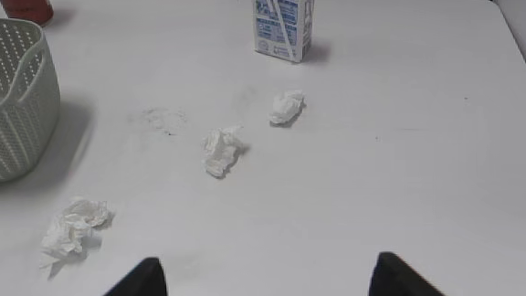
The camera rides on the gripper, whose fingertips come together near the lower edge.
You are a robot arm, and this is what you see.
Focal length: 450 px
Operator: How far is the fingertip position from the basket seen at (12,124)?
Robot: 32.5 cm, roughly.
